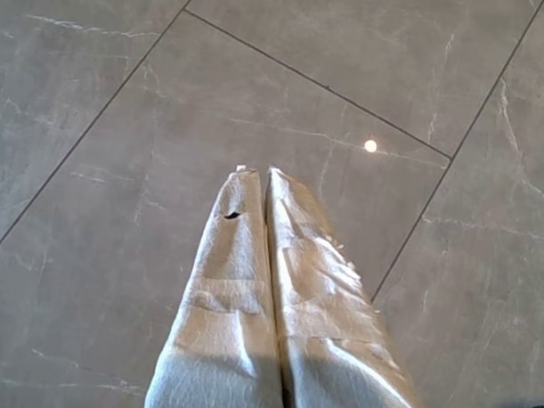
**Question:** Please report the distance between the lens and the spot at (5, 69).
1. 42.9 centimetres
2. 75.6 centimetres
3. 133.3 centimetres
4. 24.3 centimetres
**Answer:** 2

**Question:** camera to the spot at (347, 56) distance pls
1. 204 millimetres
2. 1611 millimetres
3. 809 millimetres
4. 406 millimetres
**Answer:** 3

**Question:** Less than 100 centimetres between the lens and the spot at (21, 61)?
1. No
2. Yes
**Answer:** 2

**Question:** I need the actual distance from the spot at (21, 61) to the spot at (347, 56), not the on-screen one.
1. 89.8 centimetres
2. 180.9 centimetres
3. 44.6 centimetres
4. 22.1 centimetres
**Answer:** 3

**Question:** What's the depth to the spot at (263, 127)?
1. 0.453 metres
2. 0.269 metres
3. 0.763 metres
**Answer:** 3

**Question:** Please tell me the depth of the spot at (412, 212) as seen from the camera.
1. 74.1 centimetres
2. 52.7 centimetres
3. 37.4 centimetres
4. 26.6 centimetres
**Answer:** 1

